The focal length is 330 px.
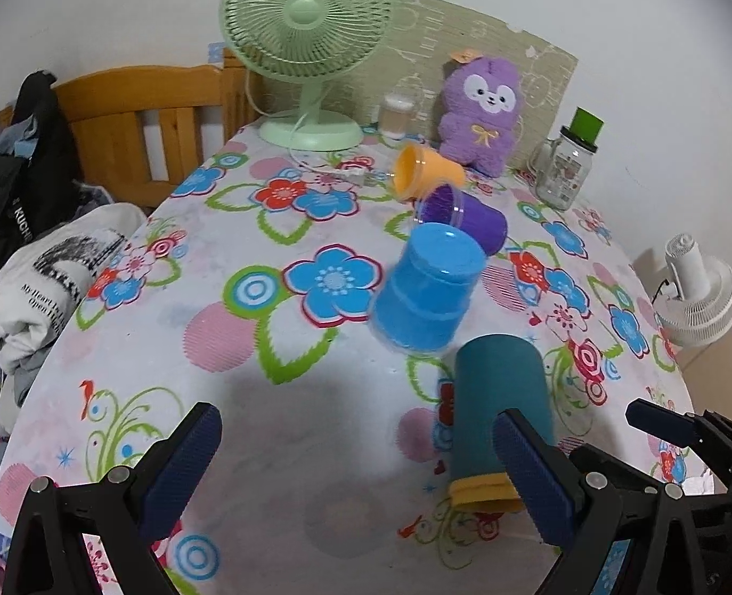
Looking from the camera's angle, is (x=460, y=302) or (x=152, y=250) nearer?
(x=460, y=302)

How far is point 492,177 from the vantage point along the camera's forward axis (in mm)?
509

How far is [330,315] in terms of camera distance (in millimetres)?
250

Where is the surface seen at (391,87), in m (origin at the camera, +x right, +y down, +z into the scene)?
(0.049, -0.383, 0.509)

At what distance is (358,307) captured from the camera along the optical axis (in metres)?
0.26

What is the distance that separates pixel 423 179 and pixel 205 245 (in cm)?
23.8

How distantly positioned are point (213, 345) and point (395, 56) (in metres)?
0.55

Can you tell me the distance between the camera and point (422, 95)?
1.688ft

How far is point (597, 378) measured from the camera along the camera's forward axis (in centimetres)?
25.5

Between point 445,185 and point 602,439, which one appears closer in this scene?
point 602,439

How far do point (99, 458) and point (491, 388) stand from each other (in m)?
0.25

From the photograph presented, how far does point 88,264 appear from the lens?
1.136 ft

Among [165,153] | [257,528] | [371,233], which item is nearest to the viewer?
[257,528]

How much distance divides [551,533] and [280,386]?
178mm

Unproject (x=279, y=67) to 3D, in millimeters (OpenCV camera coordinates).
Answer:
(-107, -295, 334)

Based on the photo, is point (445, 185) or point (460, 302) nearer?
point (460, 302)

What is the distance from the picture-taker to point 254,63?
32.6cm

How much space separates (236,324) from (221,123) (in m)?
0.53

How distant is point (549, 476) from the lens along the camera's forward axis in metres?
0.07

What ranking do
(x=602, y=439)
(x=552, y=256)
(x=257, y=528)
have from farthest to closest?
(x=552, y=256)
(x=602, y=439)
(x=257, y=528)

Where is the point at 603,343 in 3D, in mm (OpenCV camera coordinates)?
(262, 46, 289)

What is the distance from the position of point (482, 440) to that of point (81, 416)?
257mm

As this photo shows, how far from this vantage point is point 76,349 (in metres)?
0.18
